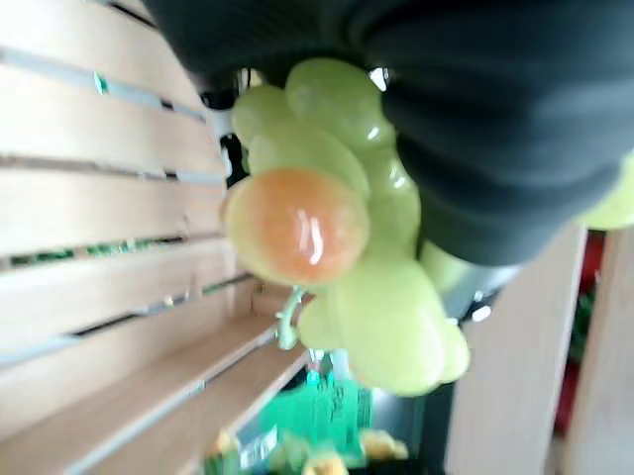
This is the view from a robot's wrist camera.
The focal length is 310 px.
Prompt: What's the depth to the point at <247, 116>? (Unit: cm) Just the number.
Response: 9.3

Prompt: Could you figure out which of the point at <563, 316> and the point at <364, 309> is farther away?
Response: point at <563, 316>

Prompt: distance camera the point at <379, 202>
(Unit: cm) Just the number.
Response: 8.4

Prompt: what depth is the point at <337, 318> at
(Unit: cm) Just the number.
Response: 8.5

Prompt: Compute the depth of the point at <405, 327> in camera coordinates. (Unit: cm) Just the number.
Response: 7.2

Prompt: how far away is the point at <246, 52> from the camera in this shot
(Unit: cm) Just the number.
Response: 7.8

